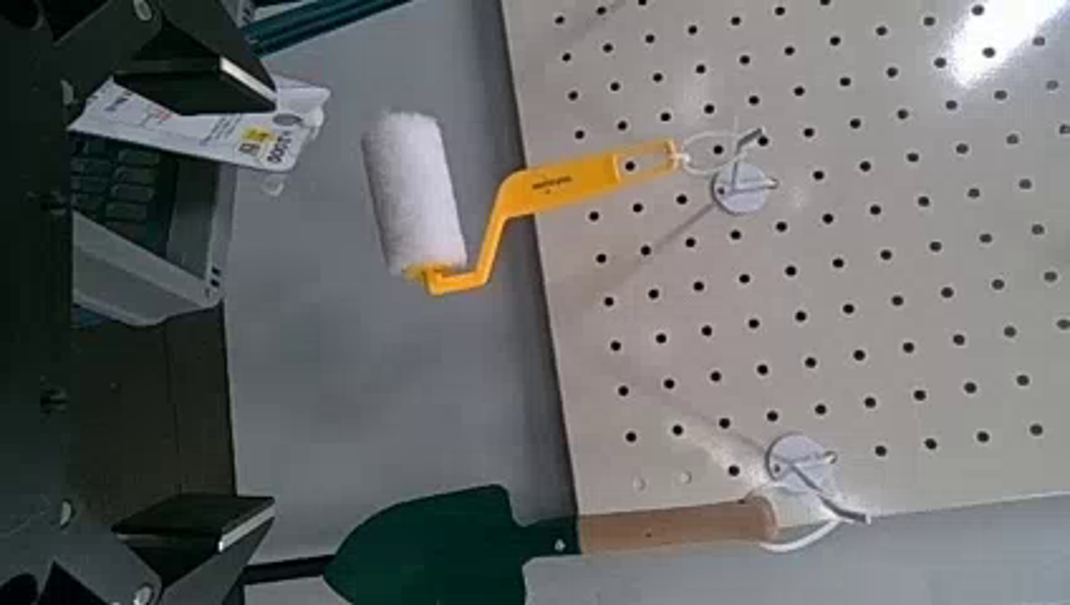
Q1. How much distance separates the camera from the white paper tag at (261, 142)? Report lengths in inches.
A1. 8.4

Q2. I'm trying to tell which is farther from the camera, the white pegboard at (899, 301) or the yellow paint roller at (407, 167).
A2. white pegboard

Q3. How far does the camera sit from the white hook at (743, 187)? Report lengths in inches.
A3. 13.8

